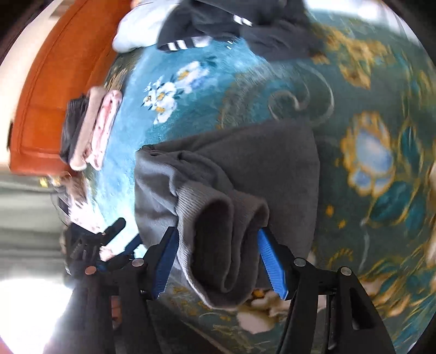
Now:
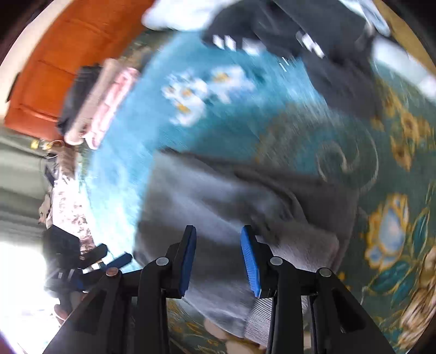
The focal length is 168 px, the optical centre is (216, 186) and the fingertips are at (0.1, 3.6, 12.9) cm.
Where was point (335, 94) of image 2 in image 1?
[270, 50]
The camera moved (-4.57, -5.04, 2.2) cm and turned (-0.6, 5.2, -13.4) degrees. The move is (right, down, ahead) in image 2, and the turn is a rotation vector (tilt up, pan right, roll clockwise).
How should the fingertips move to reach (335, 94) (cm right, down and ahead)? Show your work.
Same point in image 1: (270, 50)
Lens distortion: too large to triangulate
Depth by eye ≈ 13.6 cm
Right of the camera ≈ 13.9 cm
Down from the camera ≈ -10.8 cm
Offset = (right, down, depth) - fingertips = (13.9, -10.8, 13.6) - (0.1, 3.6, 12.9) = (13.8, -14.4, 0.7) cm
Would the fingertips close on that exact spot? no
